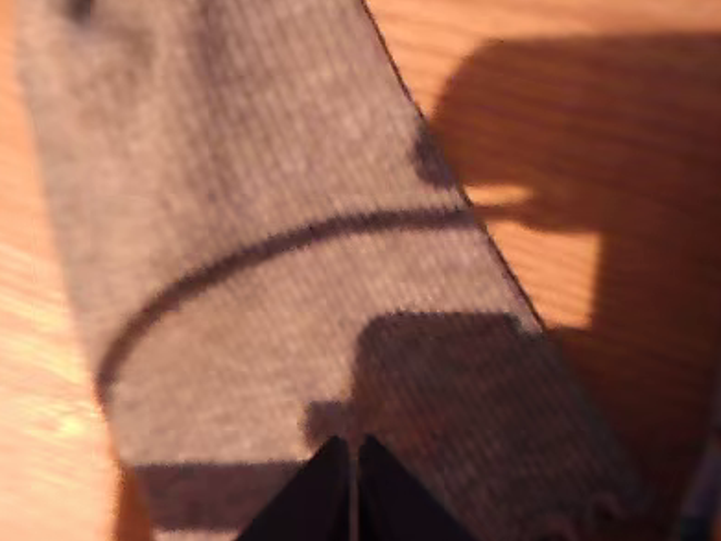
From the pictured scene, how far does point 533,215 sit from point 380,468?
7.2cm

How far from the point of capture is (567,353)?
167 millimetres

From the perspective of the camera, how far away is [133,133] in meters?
0.158

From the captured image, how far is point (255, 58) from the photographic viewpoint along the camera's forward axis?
0.515 ft

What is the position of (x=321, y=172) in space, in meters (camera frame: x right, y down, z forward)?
(-0.008, -0.019, 0.163)

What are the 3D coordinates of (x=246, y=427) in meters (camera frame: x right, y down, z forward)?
(-0.022, 0.030, 0.160)

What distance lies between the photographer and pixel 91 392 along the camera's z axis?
166mm

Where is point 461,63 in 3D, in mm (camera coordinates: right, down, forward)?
(20, -41, 168)

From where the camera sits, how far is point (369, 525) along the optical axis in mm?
106

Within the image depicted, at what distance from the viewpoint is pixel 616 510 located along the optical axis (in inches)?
6.32

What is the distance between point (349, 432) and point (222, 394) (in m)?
0.026

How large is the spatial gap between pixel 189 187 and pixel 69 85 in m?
0.032

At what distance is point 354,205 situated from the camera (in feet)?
0.537

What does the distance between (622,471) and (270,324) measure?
0.240 feet

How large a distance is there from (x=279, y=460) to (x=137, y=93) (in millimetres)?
75

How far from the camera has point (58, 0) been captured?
0.521 feet

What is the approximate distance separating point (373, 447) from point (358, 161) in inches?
2.45

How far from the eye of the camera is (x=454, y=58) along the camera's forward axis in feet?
0.550
